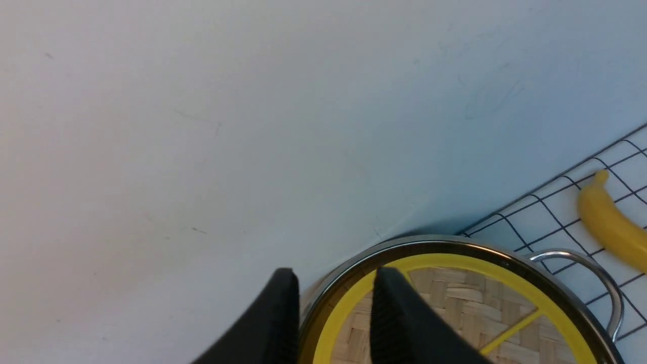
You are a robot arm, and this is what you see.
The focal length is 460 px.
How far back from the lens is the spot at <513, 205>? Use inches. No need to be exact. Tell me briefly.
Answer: Maybe 20 inches.
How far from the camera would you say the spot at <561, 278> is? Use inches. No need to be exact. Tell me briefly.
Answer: 18 inches from the camera.
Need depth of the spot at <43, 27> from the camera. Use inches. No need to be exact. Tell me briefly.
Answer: Its depth is about 6 inches.
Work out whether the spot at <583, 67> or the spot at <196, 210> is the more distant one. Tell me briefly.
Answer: It's the spot at <583, 67>.
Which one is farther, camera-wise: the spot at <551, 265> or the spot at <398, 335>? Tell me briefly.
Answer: I'd go with the spot at <551, 265>.
